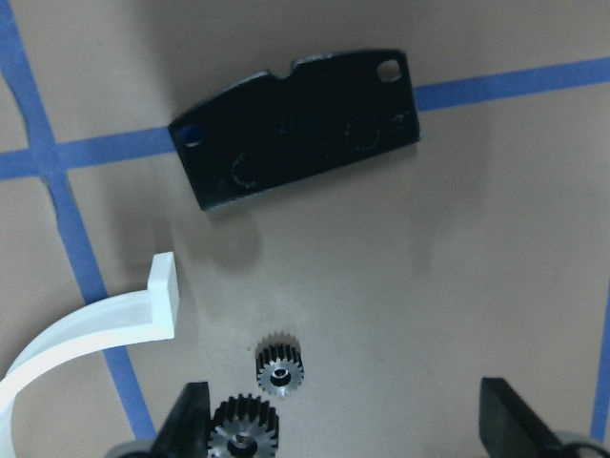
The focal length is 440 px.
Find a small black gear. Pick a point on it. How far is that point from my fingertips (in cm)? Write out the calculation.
Where the fingertips would meet: pixel (341, 389), depth ≈ 16.0 cm
Small black gear: pixel (280, 374), depth ≈ 20.5 cm
Forward = object depth - fingertip depth = 20.5 - 16.0 = 4.5 cm
Right of the fingertips ≈ -2.5 cm
Down from the fingertips ≈ 1.0 cm
Distance = sqrt(forward^2 + right^2 + down^2) = sqrt(4.5^2 + (-2.5)^2 + 1.0^2) = 5.2 cm
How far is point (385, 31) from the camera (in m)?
0.163
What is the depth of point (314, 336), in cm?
20.6
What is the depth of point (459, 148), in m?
0.184
